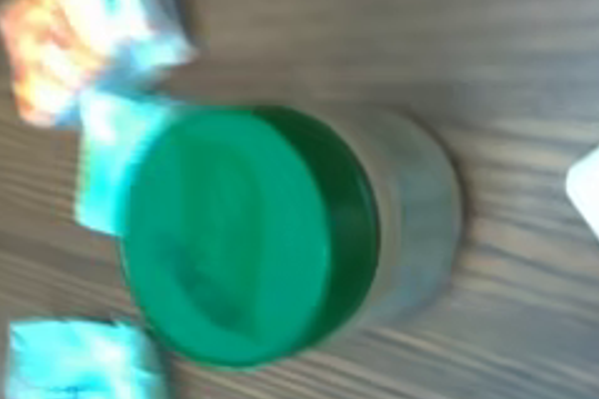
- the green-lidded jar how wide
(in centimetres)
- 5.8 cm
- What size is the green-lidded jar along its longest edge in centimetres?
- 9.3 cm
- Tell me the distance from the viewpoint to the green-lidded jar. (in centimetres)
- 19.1 cm
